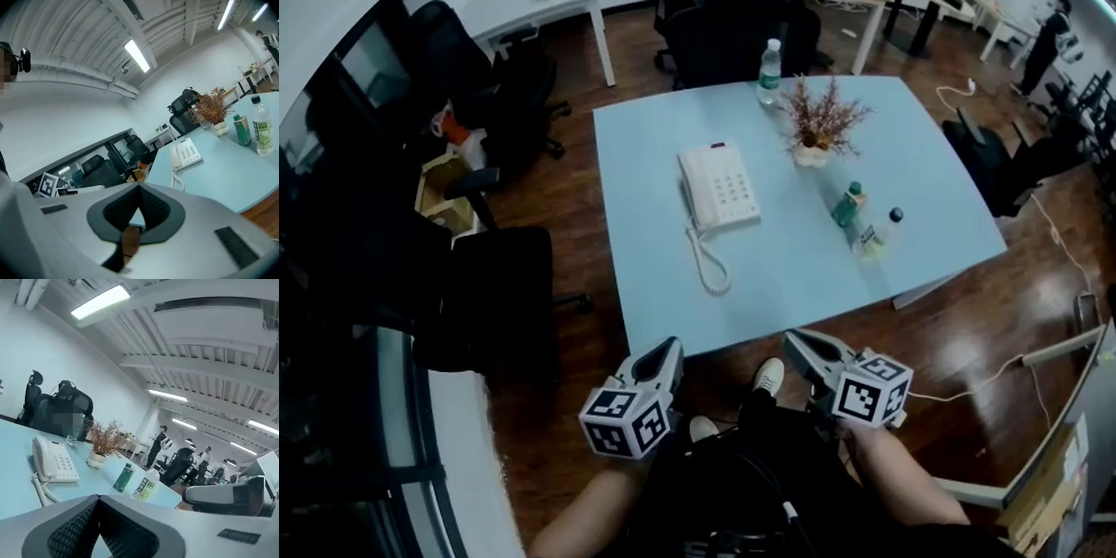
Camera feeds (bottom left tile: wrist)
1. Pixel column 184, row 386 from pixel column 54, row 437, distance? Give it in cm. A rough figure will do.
Just about 461 cm.
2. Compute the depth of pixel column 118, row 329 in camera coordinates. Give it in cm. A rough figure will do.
Pixel column 118, row 329 sits about 290 cm away.
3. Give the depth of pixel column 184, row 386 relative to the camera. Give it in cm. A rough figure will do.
469 cm from the camera.
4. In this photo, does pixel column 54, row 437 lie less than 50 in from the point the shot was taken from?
Yes
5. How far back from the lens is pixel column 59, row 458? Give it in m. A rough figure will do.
The camera is 0.46 m from pixel column 59, row 458.
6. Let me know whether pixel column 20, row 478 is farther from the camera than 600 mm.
No
